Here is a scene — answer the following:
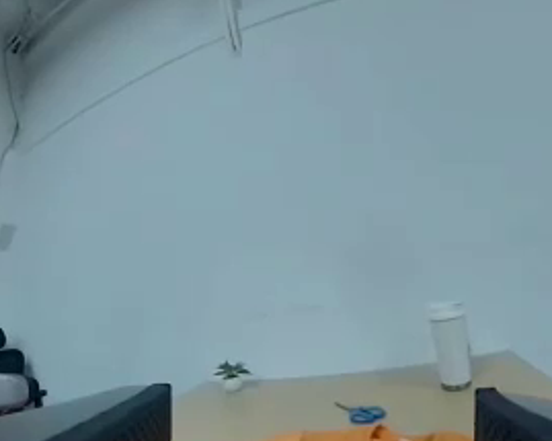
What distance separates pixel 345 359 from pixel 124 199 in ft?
3.646

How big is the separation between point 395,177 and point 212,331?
80.8 cm

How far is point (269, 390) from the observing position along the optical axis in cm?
82.9

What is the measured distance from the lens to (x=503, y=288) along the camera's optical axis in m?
0.744

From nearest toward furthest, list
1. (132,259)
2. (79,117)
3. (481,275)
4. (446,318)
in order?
(446,318) → (481,275) → (132,259) → (79,117)

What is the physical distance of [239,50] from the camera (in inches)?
48.42

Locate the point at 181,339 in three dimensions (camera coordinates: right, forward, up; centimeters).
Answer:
(-35.8, 109.5, -43.8)

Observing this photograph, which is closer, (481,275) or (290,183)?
(481,275)

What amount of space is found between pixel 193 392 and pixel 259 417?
1.177 ft

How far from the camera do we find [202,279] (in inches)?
43.42

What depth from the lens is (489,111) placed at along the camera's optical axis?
2.760 ft

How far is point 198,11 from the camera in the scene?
137.4 centimetres

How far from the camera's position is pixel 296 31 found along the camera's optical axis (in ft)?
3.768

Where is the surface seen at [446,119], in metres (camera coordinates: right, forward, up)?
(0.539, 0.889, 0.332)

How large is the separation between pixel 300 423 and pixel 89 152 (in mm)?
1549

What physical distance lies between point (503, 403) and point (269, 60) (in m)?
1.300

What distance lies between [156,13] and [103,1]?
69.2cm

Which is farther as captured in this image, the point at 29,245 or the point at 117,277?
the point at 29,245

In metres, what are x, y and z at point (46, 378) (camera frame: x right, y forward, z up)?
(-1.269, 1.380, -0.827)

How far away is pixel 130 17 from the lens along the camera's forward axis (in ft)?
5.179

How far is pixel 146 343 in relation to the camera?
3.783 feet

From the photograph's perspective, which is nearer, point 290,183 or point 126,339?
point 290,183

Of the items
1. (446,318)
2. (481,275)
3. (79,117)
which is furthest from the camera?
(79,117)
